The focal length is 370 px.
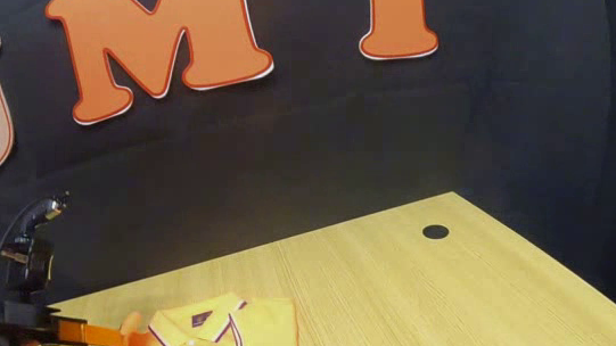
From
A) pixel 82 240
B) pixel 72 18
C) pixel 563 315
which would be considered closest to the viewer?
pixel 563 315

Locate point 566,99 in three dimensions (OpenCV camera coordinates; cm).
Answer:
(50.5, -19.8, 58.8)

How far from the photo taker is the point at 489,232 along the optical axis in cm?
65.2

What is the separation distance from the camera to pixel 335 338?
18.23 inches

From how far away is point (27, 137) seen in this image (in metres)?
0.547

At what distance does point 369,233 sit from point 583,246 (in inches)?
19.80

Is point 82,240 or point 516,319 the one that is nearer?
point 516,319

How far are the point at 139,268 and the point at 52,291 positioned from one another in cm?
26.0

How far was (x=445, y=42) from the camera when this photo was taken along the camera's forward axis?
2.095ft

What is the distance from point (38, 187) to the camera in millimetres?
589

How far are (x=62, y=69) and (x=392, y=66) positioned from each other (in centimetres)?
59.7

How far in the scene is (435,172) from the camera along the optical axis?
0.785 meters

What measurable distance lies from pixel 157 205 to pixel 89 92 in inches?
11.19

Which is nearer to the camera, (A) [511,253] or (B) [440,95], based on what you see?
(A) [511,253]

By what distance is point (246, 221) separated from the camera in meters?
0.732

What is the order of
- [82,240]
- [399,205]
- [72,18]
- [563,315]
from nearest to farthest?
[563,315]
[72,18]
[82,240]
[399,205]

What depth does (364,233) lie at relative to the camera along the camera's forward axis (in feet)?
2.427

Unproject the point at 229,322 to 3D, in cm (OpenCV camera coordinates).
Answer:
(-13.0, 26.5, 52.7)

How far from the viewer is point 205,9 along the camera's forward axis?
53.4 centimetres

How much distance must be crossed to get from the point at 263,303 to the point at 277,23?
1.751ft

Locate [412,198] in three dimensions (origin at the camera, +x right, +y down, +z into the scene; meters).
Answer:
(0.237, 0.061, 0.803)

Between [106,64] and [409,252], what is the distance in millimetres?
668
